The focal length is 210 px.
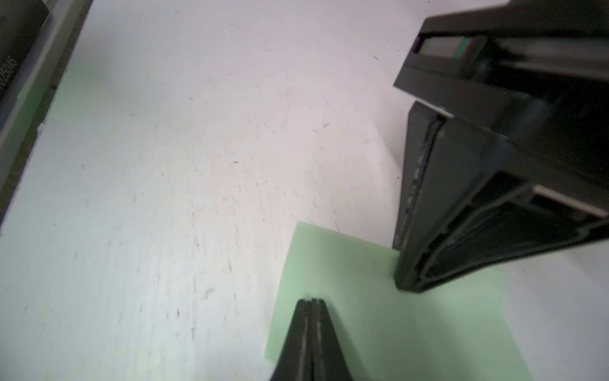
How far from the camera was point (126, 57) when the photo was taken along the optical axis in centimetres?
16.7

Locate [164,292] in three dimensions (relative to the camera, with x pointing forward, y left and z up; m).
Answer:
(0.095, 0.064, -0.043)

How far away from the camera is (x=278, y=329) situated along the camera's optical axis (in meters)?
0.094

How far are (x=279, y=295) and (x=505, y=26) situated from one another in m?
0.125

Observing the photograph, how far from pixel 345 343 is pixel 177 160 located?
128 mm

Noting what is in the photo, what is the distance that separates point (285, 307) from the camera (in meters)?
0.098

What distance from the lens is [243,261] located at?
106 millimetres

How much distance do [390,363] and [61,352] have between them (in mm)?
132

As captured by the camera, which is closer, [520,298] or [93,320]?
[93,320]

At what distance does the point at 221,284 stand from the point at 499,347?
13.6 centimetres

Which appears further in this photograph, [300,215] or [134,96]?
[134,96]

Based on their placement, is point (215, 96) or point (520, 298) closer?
point (520, 298)

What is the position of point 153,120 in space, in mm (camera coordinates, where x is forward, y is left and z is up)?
(141, 101, 43)

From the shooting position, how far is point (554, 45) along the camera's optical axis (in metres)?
0.056

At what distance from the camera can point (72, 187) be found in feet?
0.367

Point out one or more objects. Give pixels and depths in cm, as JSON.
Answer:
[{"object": "paper", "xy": [379, 304], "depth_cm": 10.3}]

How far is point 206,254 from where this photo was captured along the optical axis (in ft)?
0.345

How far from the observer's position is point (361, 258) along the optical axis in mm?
113
